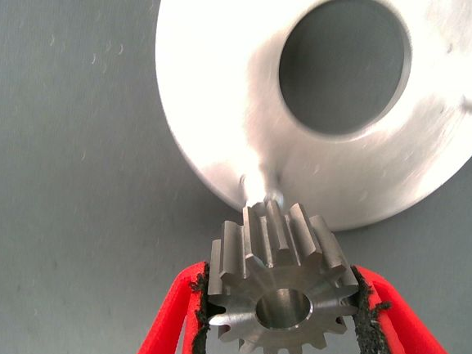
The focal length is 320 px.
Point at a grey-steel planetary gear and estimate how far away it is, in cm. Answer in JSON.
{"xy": [282, 281], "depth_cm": 8.1}
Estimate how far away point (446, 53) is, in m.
0.12
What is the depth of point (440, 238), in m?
0.16
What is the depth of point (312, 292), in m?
0.08
